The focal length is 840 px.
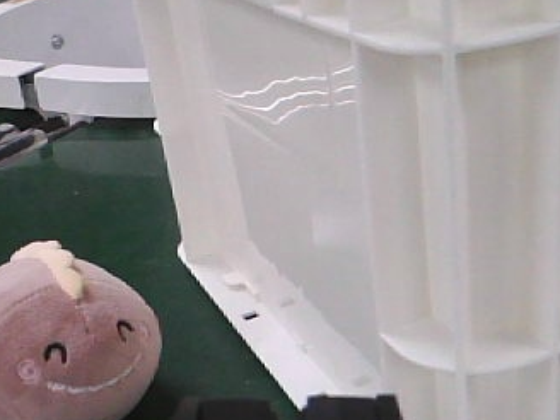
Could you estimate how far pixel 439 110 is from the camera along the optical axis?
0.681ft

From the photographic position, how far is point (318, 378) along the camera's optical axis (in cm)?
36.4

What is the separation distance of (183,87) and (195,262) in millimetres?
100

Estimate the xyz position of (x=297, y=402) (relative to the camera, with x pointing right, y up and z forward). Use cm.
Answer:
(0.7, -8.1, 35.4)

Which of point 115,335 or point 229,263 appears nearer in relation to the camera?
point 115,335

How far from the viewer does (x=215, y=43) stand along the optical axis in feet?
1.233

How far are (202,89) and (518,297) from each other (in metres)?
0.222

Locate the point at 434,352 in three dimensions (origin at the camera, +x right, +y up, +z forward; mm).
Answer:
(45, -42, 245)

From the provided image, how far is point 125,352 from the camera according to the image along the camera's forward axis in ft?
1.102

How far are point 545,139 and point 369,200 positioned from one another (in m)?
0.050

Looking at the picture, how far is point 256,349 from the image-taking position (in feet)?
1.274

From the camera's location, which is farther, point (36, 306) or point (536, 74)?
point (36, 306)

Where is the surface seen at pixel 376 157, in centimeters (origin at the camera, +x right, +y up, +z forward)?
(2.6, 1.4, 23.0)

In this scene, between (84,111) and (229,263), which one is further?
(84,111)

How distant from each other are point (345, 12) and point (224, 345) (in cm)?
22.3

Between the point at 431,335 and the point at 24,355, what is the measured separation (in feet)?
0.523

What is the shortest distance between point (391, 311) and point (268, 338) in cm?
14.9

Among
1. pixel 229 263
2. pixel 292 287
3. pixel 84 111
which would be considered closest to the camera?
pixel 292 287

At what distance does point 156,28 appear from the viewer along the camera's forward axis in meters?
0.418

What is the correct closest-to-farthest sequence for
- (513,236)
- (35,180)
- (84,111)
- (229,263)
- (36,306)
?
(513,236)
(36,306)
(229,263)
(35,180)
(84,111)

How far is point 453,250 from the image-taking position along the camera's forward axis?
226mm

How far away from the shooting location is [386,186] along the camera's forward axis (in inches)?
9.21

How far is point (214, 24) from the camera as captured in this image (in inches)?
14.56
